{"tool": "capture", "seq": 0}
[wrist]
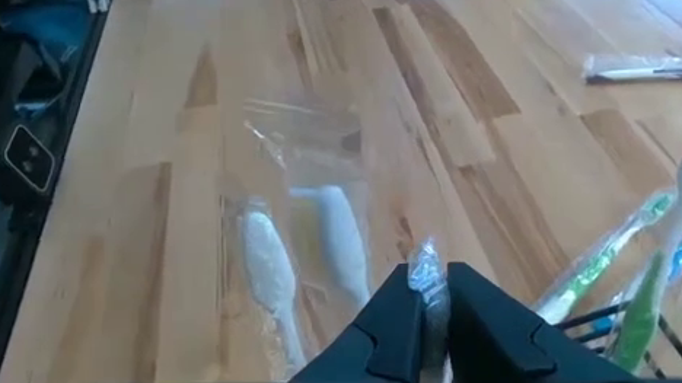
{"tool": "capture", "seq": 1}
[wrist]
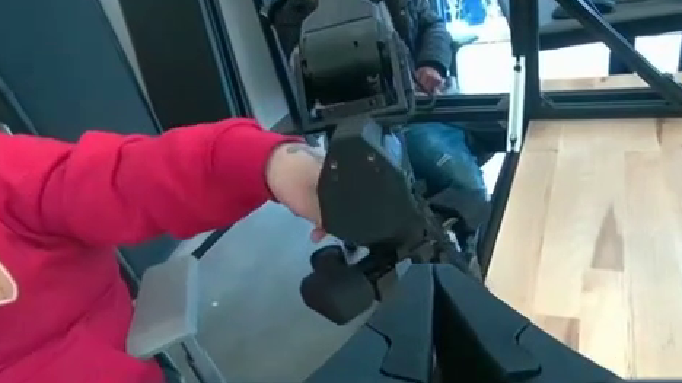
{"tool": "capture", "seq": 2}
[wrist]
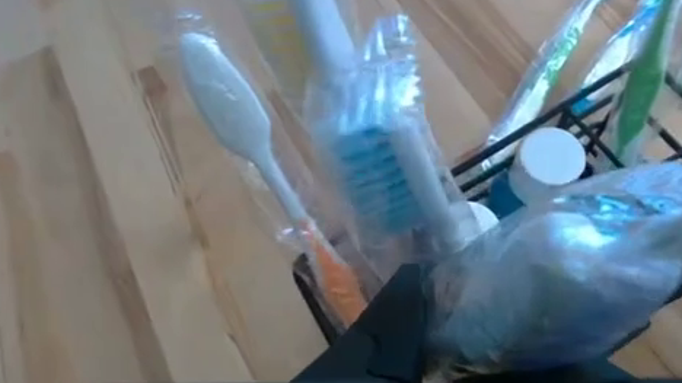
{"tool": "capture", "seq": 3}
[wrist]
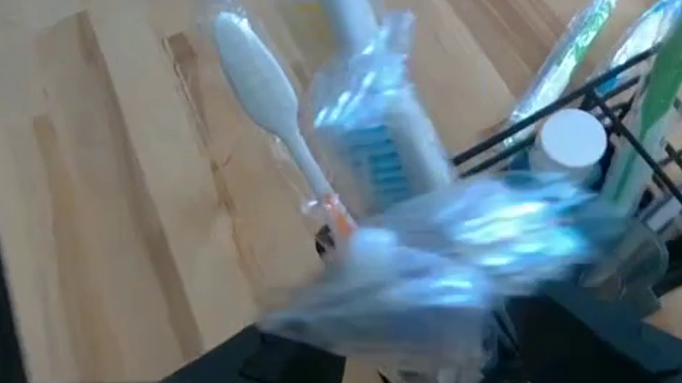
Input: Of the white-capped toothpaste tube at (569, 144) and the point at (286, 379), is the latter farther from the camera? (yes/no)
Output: no
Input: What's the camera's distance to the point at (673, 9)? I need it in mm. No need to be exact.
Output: 253 mm.
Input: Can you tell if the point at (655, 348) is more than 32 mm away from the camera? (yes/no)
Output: yes
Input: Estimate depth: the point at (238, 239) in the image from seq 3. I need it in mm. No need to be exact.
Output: Maybe 272 mm.
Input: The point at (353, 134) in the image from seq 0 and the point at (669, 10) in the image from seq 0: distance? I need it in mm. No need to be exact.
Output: approx 397 mm
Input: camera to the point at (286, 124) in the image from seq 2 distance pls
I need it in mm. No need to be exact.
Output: Somewhere near 294 mm.
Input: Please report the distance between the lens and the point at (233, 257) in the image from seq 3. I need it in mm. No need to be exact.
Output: 269 mm, roughly.
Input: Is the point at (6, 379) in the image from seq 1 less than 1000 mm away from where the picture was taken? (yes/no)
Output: yes
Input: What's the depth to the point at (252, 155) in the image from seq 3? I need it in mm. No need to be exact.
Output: It's about 289 mm away.
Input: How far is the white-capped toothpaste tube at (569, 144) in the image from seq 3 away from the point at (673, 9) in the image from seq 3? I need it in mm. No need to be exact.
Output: They're about 181 mm apart.
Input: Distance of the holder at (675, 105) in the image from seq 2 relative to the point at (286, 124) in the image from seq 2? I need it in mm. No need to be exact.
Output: ~232 mm
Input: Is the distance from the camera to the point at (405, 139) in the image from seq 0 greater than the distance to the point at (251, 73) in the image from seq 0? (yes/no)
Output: no
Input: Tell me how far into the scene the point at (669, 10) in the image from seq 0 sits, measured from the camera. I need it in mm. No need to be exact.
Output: Close to 492 mm.
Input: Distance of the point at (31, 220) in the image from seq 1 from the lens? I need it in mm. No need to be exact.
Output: 495 mm, roughly.
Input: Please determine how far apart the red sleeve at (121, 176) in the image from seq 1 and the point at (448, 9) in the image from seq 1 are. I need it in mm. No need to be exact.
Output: Estimated: 3647 mm.
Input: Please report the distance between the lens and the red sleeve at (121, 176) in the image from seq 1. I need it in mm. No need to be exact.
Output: I'd estimate 463 mm.
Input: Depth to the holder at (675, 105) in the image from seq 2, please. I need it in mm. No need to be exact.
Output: About 255 mm from the camera.
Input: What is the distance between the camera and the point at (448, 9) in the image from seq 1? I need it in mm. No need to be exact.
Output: Roughly 3653 mm.
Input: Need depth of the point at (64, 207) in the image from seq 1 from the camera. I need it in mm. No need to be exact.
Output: 483 mm from the camera.
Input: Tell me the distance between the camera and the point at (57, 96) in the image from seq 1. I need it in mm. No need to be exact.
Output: The depth is 1679 mm.
